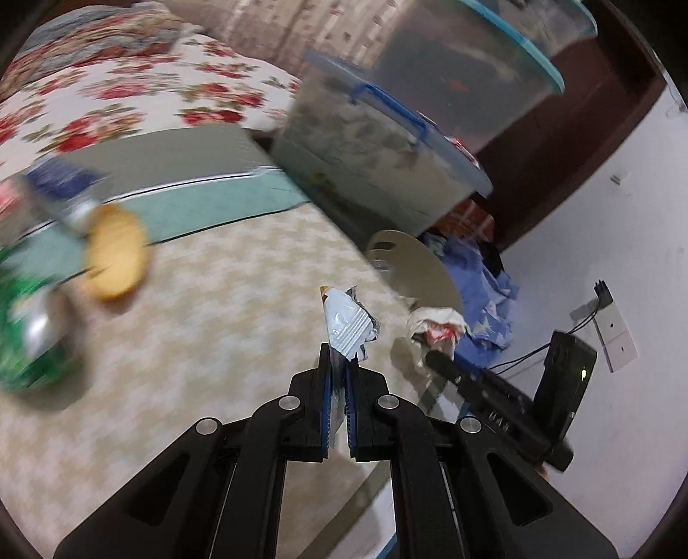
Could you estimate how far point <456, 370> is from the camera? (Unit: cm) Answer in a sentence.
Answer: In this image, the depth of point <456, 370> is roughly 21.0 cm.
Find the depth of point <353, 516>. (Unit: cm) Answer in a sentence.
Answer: From the viewpoint of this photo, point <353, 516> is 15.4 cm away.
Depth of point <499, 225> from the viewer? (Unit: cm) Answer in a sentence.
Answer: From the viewpoint of this photo, point <499, 225> is 106.8 cm away.
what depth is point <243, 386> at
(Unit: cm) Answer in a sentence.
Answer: Point <243, 386> lies at roughly 17.9 cm from the camera.
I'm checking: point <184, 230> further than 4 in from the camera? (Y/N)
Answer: Y
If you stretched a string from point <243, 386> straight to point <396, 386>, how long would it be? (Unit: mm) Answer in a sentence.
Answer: Between point <243, 386> and point <396, 386>, the distance is 152 mm.
